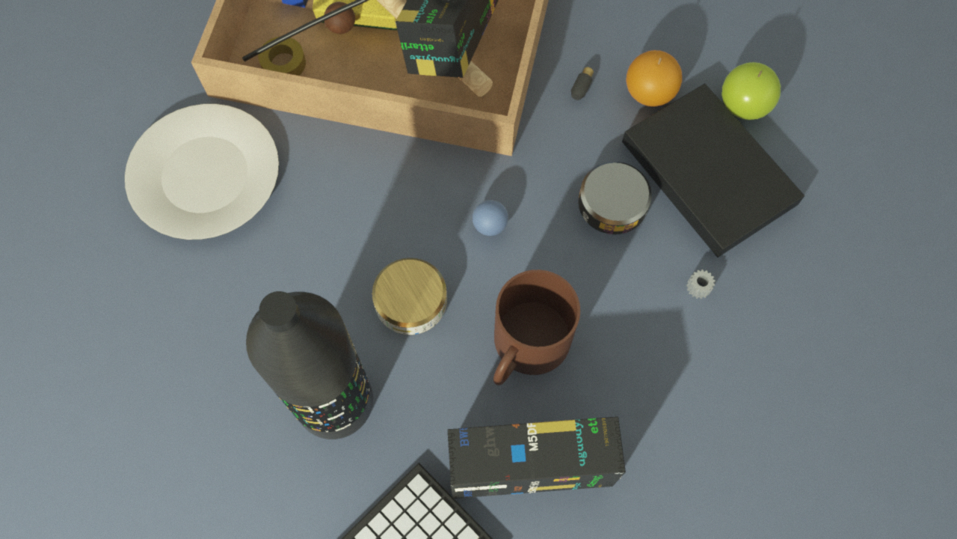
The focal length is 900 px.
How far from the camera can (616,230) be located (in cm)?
107.6

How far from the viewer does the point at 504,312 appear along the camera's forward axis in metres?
1.038

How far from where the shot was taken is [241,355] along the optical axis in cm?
103.5

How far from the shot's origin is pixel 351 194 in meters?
1.112

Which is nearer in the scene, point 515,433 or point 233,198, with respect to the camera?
point 515,433

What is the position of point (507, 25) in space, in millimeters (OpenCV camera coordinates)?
(38, -324, 1202)

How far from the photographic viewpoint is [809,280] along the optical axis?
1070 millimetres

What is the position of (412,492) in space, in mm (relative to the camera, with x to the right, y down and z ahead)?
(-71, 238, 964)

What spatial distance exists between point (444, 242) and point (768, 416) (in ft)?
1.385

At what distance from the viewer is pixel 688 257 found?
108.1cm

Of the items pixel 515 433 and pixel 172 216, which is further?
pixel 172 216

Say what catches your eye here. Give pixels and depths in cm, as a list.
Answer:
- ball (490, 218): 105.5 cm

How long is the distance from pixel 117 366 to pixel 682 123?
73.2 cm

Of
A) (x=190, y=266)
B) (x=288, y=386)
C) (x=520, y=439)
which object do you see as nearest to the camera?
(x=288, y=386)

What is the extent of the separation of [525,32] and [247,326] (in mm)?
527

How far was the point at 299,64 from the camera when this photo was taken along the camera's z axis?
3.795 ft

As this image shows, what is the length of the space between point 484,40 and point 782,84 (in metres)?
0.392

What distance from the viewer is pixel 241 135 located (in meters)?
1.132
